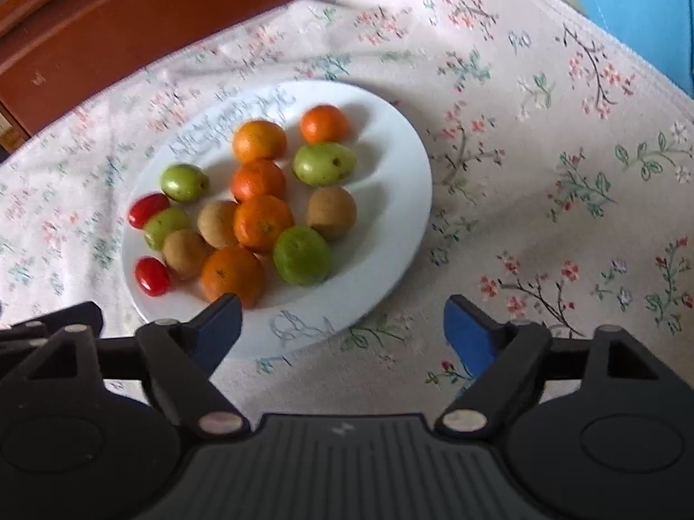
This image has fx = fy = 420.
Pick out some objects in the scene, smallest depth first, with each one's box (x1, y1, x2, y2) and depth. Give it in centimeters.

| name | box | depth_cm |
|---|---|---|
| green fruit | [272, 227, 331, 286] | 19.9 |
| orange citrus fruit | [200, 247, 264, 308] | 20.3 |
| brown round fruit | [306, 187, 356, 242] | 21.5 |
| red cherry tomato | [134, 257, 171, 297] | 21.6 |
| orange citrus fruit | [234, 196, 295, 254] | 21.7 |
| brown round fruit | [162, 229, 213, 281] | 22.4 |
| brown round fruit | [197, 200, 239, 249] | 22.9 |
| green fruit | [293, 142, 356, 187] | 23.4 |
| orange citrus fruit | [230, 159, 286, 202] | 23.7 |
| green fruit | [143, 207, 192, 251] | 23.7 |
| white plate | [121, 81, 432, 358] | 23.9 |
| red cherry tomato | [128, 192, 171, 229] | 24.5 |
| orange citrus fruit | [232, 119, 287, 163] | 25.2 |
| green fruit | [160, 163, 209, 203] | 25.3 |
| orange citrus fruit | [300, 104, 351, 144] | 25.4 |

